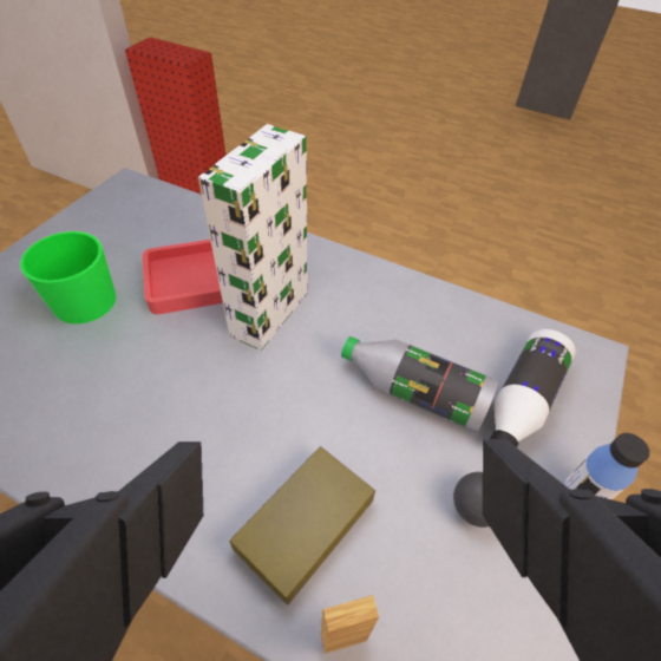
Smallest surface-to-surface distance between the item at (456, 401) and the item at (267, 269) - 0.108 m
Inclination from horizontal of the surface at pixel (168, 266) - 0 degrees
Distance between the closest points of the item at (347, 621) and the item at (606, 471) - 0.256 m
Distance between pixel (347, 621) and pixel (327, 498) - 0.150 m
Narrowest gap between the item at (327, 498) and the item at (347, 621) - 0.040 m
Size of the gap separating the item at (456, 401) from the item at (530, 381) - 0.006 m
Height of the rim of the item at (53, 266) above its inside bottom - 0.085 m
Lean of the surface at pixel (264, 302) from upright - 0 degrees
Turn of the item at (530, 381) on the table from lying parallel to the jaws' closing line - 56 degrees
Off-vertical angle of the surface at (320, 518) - 90 degrees
